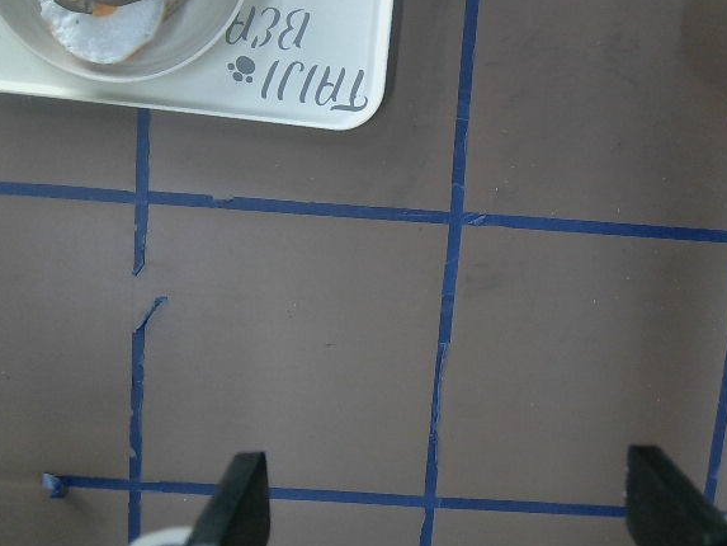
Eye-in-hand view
[request] fingers to the tray at (300, 59) how far
Report lengths in metres.
[reply] 0.361
[request] Do you know how far the fingertips are from the plate at (184, 38) (metres)?
[reply] 0.396
